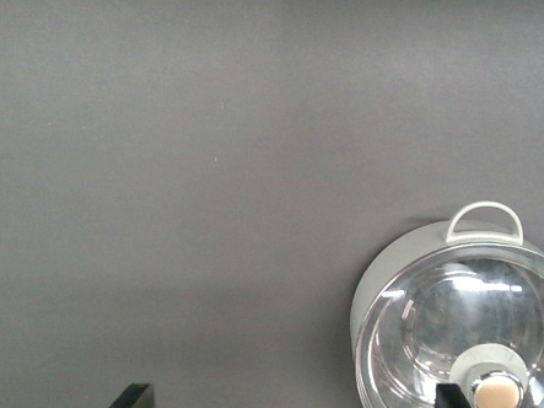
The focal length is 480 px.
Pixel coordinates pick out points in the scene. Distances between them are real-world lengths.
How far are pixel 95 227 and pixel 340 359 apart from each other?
0.349 meters

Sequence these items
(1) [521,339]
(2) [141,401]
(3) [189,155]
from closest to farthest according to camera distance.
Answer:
(2) [141,401] → (1) [521,339] → (3) [189,155]

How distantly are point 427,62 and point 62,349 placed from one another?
583 millimetres

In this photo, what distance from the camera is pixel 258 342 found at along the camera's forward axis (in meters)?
0.598

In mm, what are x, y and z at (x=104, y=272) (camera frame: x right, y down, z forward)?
(-210, 87, 618)

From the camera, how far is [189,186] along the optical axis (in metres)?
0.588

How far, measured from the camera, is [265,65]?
557 millimetres

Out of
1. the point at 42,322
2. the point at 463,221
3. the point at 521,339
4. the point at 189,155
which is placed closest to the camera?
the point at 463,221

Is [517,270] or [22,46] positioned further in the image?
[22,46]

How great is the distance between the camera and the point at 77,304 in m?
0.630

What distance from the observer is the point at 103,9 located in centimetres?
57.9

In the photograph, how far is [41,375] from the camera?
650 mm

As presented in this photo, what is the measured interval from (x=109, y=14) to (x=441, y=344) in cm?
54.1

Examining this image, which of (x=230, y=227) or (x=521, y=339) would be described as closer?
(x=521, y=339)

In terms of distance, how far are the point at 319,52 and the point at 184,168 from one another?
0.686ft

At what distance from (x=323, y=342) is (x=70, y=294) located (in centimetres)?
33.1

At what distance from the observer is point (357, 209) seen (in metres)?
0.559

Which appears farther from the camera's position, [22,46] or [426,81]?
[22,46]

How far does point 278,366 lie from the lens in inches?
23.52

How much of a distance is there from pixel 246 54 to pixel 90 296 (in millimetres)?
361

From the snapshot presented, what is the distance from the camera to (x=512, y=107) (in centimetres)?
51.8

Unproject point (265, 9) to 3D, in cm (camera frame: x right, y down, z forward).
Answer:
(-0.6, -21.9, 55.0)

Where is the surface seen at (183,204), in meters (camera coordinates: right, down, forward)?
(-0.106, 0.001, 0.592)
